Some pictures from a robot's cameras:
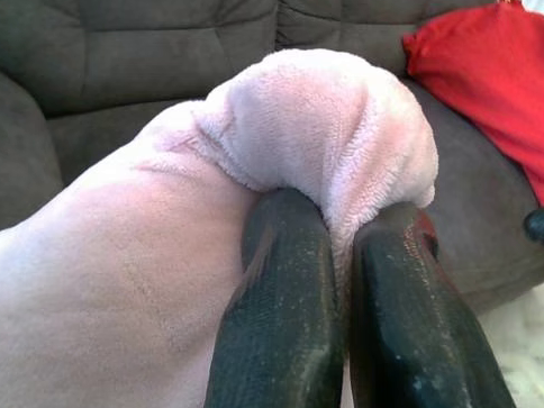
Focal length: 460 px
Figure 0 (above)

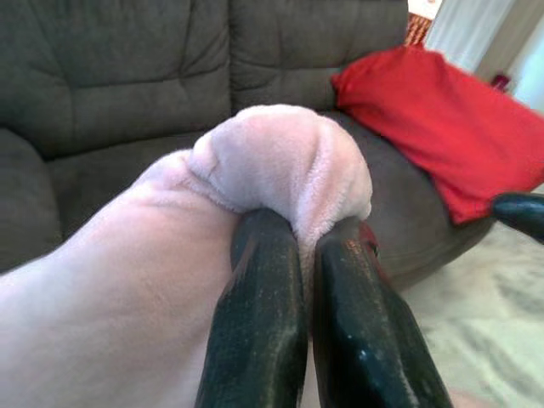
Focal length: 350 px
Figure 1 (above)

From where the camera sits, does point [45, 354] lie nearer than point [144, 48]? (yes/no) Yes
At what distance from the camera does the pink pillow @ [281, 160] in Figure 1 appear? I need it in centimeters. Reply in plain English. The z-distance from the camera to the pink pillow @ [281, 160] in Figure 1 is 9 cm.
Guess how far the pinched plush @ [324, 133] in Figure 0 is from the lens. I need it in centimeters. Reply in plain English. Looking through the camera, the pinched plush @ [324, 133] in Figure 0 is about 9 cm away.
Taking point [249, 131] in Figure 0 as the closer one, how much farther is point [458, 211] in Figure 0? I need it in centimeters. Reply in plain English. Relative to point [249, 131] in Figure 0, point [458, 211] in Figure 0 is further back by 64 cm.
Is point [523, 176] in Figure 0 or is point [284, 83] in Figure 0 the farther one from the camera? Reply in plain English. Between point [523, 176] in Figure 0 and point [284, 83] in Figure 0, the object deeper in the scene is point [523, 176] in Figure 0.
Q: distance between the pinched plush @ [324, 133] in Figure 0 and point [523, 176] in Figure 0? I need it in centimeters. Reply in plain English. Measured point to point, the pinched plush @ [324, 133] in Figure 0 and point [523, 176] in Figure 0 are 87 cm apart.
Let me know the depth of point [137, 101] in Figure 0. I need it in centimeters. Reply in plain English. Looking through the camera, point [137, 101] in Figure 0 is about 79 cm away.
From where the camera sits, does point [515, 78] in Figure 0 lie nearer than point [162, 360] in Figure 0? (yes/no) No
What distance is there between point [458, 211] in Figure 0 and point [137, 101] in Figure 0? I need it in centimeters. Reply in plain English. The Euclidean distance from point [458, 211] in Figure 0 to point [137, 101] in Figure 0 measures 58 cm.
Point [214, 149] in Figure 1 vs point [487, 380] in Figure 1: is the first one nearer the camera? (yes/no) Yes
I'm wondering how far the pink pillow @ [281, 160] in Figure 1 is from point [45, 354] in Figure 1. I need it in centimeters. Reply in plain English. The distance from point [45, 354] in Figure 1 to the pink pillow @ [281, 160] in Figure 1 is 8 cm.
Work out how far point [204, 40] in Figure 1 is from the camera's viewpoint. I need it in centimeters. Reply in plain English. The camera sees point [204, 40] in Figure 1 at a depth of 80 cm.
